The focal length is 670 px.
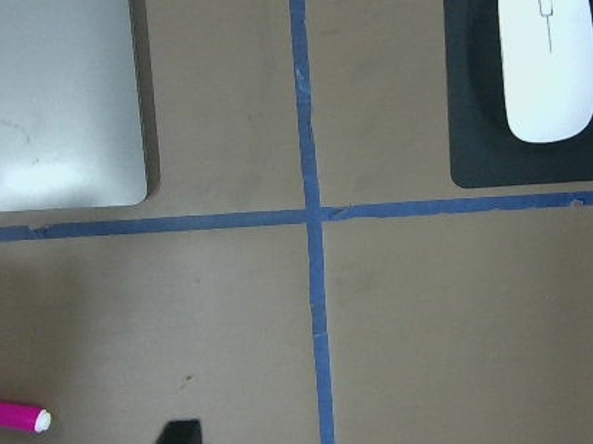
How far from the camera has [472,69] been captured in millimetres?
426

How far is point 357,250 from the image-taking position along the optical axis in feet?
1.490

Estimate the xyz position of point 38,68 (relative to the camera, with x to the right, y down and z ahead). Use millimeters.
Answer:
(-164, -98, 437)

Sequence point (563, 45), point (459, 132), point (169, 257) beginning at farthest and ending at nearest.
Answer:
point (169, 257)
point (459, 132)
point (563, 45)

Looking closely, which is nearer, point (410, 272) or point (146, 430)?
point (410, 272)

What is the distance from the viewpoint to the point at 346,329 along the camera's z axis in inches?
18.33

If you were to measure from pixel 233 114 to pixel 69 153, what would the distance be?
0.109m

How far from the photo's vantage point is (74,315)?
1.562ft

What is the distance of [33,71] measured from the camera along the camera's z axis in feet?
1.436

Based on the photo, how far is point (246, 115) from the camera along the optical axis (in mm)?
441

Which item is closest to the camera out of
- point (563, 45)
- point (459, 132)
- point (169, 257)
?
point (563, 45)

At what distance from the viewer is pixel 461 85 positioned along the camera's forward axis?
0.428 meters

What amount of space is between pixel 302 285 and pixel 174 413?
13.0 centimetres

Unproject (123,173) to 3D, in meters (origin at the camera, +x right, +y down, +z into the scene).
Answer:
(-0.113, -0.032, 0.447)

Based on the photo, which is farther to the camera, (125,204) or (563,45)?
(125,204)

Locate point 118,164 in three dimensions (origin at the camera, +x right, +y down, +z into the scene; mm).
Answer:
(-115, -38, 446)

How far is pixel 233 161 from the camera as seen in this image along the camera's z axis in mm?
448

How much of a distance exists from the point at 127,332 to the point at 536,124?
1.008 feet

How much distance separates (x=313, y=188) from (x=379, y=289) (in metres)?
0.083

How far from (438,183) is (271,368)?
0.173 metres

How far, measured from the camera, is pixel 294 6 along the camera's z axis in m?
0.425

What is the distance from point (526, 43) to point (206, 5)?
20.3 centimetres

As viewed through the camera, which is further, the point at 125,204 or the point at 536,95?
the point at 125,204
